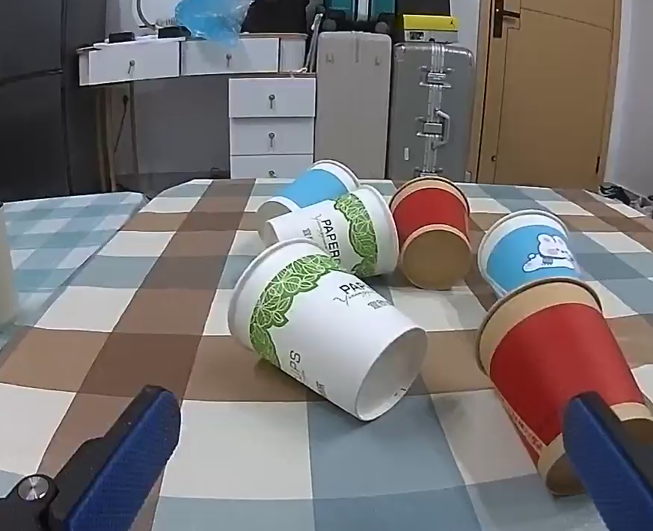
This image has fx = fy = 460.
In this photo, of the spot at pixel (460, 315) and the spot at pixel (541, 16), the more distant one is the spot at pixel (541, 16).
The distance from the camera to the spot at pixel (561, 290) comes out to 8.4in.
Of the spot at pixel (322, 301) and the spot at pixel (94, 176), the one with the larger depth is the spot at pixel (94, 176).
